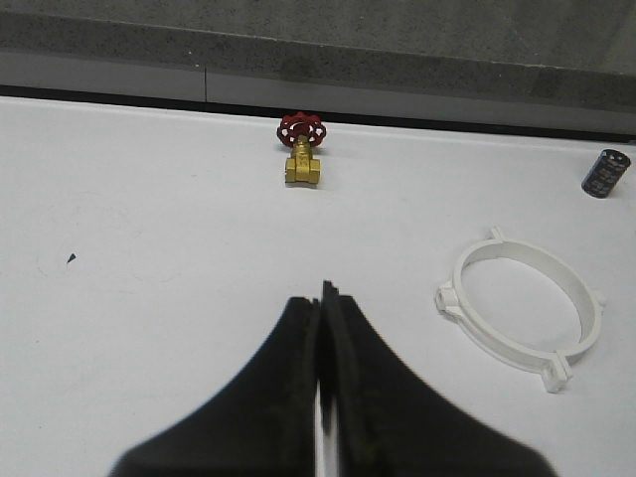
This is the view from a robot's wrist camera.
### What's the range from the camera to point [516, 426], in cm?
Roughly 33.5 centimeters from the viewpoint.

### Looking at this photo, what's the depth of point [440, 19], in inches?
23.7 inches from the camera.

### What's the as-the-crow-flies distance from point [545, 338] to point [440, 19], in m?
Approximately 0.400 meters.

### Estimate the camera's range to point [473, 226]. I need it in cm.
The depth is 48.1 centimeters.

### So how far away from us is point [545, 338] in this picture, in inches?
15.5 inches.

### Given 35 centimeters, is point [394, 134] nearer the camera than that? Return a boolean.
False

